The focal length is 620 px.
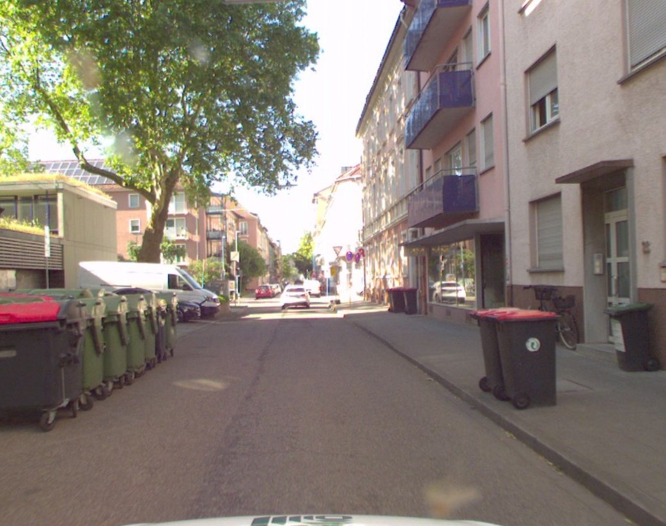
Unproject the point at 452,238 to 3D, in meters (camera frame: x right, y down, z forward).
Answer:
(3.70, -0.72, 19.79)

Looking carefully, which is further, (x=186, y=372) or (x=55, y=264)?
(x=55, y=264)

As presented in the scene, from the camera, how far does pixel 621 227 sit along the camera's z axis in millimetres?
10142

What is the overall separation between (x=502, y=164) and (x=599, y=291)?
4.84 m

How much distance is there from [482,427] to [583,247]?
5324mm

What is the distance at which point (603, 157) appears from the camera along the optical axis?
10.3 metres

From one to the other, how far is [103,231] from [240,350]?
28228 millimetres

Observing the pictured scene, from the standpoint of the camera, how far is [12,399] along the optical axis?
6639 mm

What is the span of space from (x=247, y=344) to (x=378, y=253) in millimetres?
23693

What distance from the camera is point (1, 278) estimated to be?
27397 mm

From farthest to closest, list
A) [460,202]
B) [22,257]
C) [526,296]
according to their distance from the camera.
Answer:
[22,257] → [460,202] → [526,296]

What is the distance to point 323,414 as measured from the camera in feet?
23.9

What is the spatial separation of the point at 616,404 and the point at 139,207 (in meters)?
65.5

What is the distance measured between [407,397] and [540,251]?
20.5 ft

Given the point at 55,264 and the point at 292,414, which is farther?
the point at 55,264

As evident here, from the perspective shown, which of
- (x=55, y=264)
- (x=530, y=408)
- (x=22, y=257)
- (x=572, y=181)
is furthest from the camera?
(x=55, y=264)

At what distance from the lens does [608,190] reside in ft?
34.9

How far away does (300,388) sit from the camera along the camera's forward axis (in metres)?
9.05

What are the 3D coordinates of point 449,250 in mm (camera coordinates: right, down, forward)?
(4298, -418, 23595)

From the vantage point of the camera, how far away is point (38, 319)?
6666 mm

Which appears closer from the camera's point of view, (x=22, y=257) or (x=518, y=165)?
(x=518, y=165)

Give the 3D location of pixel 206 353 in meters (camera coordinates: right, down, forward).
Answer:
(-2.96, 2.09, 14.16)

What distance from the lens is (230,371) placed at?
11.0 metres
